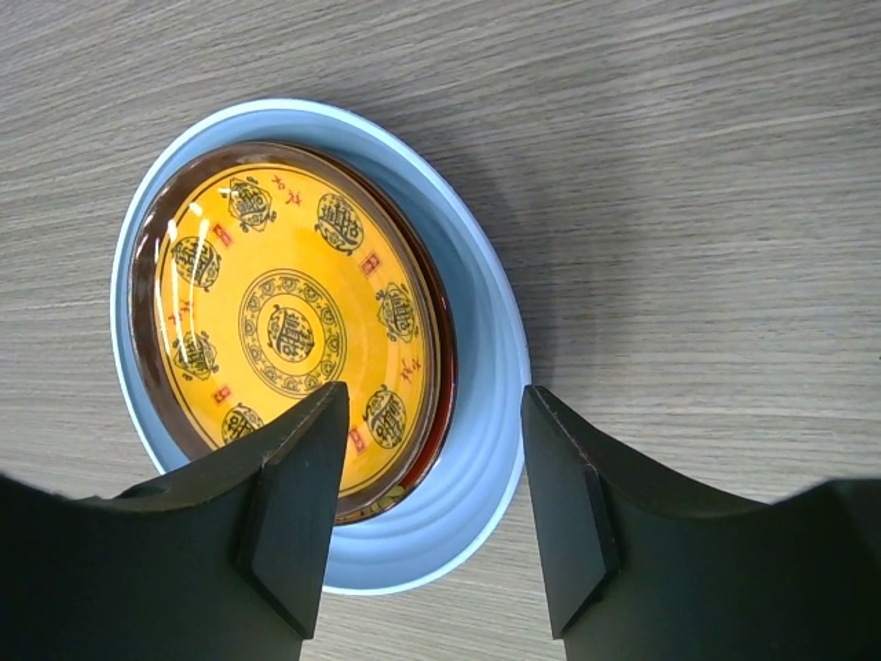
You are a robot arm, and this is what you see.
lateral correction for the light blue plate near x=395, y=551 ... Left.
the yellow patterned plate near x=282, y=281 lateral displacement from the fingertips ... Left: 6.1 centimetres.
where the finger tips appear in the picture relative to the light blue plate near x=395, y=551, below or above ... Above.
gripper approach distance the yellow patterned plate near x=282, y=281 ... 7.1 centimetres.
